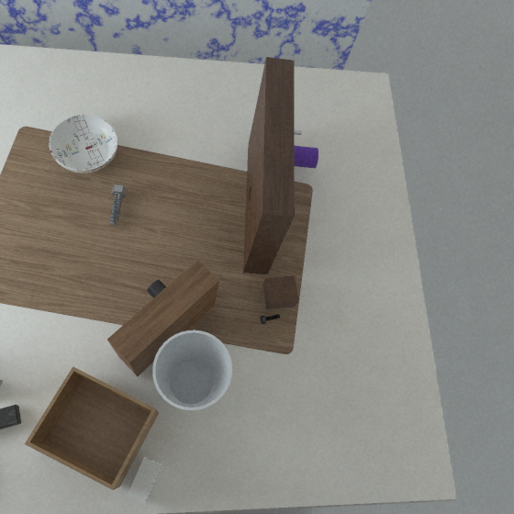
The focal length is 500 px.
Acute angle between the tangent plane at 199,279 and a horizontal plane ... 0°
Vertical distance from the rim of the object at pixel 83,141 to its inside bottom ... 0.021 meters
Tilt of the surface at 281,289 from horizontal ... 0°
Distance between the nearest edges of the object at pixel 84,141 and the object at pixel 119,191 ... 0.031 meters
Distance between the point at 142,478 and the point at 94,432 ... 0.082 meters
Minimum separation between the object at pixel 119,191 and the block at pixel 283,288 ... 0.220 meters
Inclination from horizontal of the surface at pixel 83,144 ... 0°
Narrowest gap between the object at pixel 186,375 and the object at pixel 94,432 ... 0.017 meters
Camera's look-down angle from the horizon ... 67°
